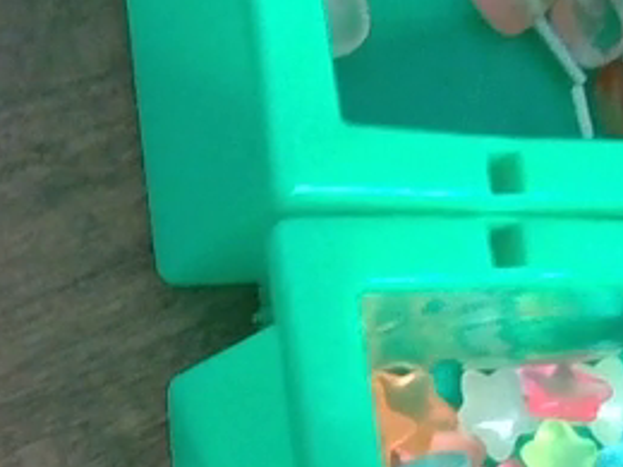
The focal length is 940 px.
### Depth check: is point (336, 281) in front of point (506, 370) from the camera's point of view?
Yes.

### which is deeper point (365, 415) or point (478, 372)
Point (478, 372) is further away.

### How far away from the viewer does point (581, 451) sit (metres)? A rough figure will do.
0.22 m.

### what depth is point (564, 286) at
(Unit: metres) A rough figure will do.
Its depth is about 0.14 m.

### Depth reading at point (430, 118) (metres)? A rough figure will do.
The camera is 0.23 m from point (430, 118).

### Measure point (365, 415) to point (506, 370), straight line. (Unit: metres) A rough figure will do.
About 0.11 m apart.

